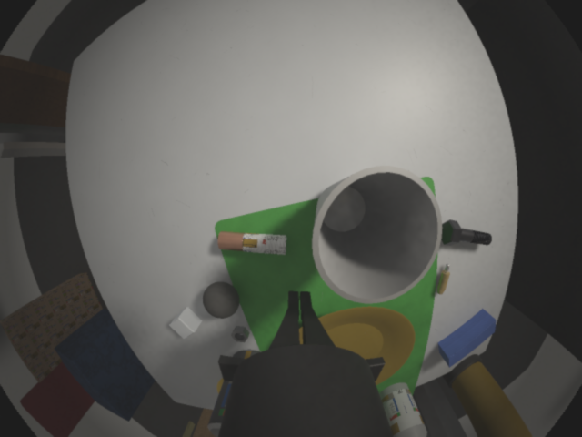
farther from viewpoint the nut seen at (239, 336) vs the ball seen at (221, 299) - The nut
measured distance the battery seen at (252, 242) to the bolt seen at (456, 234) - 210 millimeters
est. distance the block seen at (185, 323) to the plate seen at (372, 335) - 230 millimeters
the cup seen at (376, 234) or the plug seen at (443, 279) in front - The cup
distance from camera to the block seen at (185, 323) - 205 millimeters
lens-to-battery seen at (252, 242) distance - 188 millimeters
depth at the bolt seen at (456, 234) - 171 millimeters
